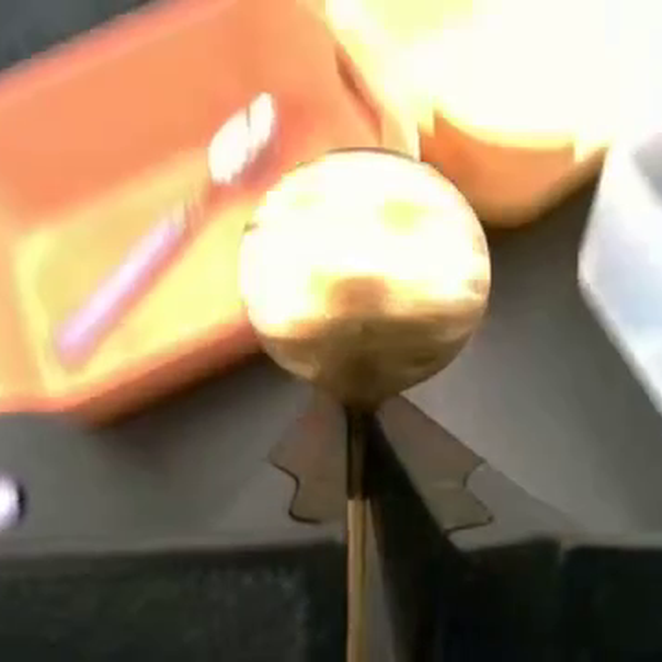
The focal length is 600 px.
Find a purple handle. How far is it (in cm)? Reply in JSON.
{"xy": [89, 322], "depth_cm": 29.5}
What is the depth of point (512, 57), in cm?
32.8
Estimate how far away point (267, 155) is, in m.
0.312
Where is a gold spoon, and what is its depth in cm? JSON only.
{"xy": [363, 254], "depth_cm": 8.7}
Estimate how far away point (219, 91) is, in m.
0.307
